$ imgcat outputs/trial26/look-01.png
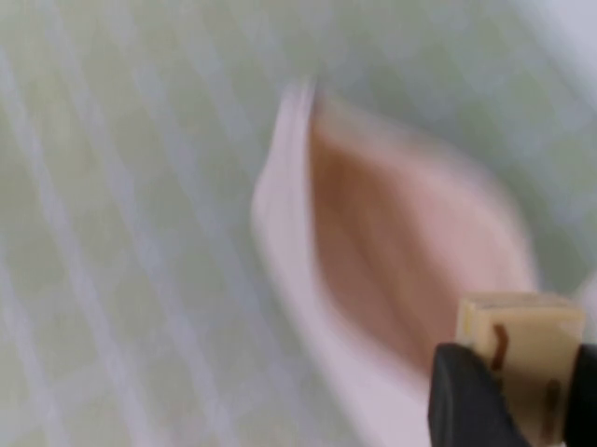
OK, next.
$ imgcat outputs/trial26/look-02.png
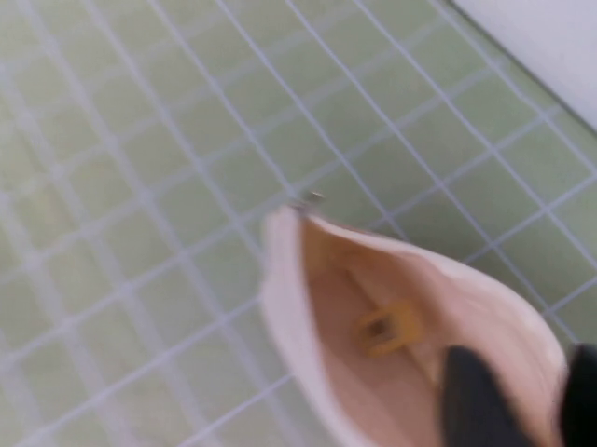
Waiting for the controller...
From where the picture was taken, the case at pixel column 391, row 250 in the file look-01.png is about 35.0 cm away.
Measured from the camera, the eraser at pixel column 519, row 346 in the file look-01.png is 10.8 cm away.
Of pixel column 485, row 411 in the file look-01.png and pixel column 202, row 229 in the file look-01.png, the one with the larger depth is pixel column 202, row 229 in the file look-01.png.
